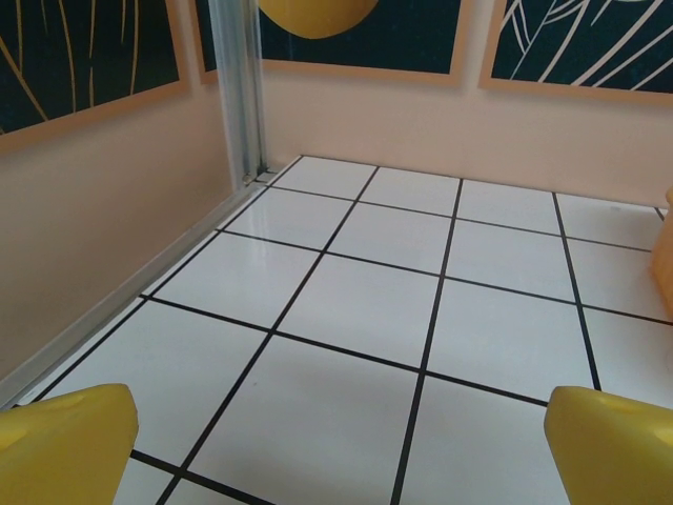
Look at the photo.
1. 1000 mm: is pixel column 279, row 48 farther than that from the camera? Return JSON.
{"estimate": false}
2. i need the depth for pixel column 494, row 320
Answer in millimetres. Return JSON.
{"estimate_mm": 287}
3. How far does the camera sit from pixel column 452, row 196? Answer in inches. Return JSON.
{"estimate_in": 17.5}
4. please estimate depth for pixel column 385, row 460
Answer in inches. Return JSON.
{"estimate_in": 8.0}
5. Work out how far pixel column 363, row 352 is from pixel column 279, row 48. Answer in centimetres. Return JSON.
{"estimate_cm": 37.3}
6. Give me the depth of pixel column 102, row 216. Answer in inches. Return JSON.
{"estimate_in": 13.6}
